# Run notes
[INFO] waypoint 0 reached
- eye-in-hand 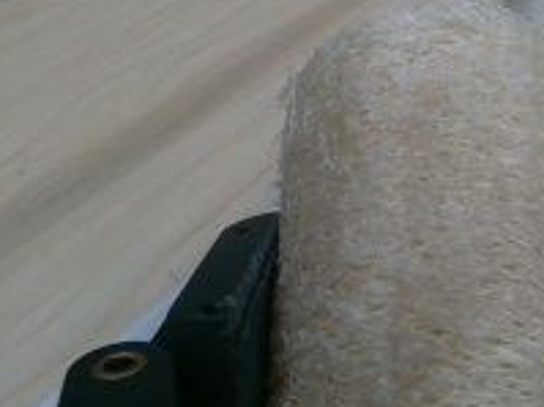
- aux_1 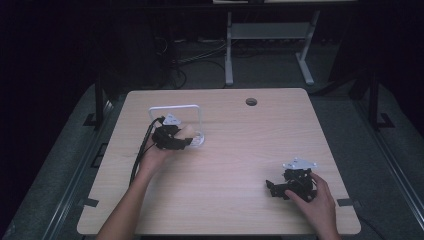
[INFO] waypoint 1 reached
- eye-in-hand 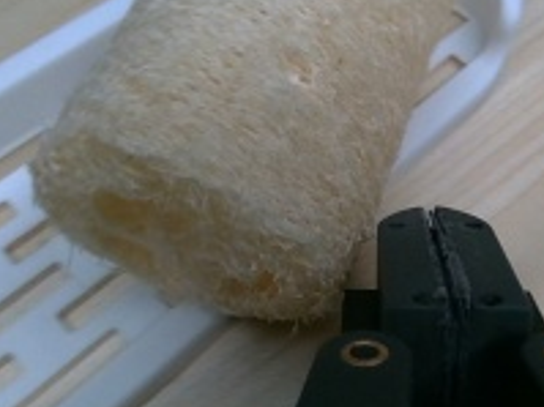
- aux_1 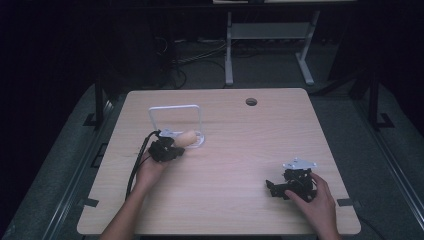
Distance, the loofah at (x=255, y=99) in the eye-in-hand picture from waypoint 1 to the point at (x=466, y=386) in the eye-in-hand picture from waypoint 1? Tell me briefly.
Just about 0.050m.
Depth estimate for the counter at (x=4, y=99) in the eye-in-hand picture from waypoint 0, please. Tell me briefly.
Estimated at 0.215m.
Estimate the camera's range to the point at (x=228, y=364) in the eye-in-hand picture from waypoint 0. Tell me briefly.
Close to 0.067m.
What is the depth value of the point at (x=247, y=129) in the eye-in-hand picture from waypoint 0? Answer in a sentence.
Its depth is about 0.193m.
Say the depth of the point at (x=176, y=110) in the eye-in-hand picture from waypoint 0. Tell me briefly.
Looks like 0.201m.
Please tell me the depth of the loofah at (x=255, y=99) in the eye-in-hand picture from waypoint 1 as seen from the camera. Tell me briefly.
Estimated at 0.090m.
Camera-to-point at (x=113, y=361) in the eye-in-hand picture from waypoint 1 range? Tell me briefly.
0.111m from the camera.
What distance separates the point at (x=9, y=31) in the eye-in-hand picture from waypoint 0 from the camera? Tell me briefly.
Somewhere near 0.232m.
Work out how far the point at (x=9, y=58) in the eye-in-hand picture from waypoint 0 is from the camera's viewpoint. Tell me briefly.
0.225m, roughly.
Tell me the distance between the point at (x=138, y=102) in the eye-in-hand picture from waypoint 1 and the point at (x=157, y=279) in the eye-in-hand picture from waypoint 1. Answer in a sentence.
That's roughly 0.032m.
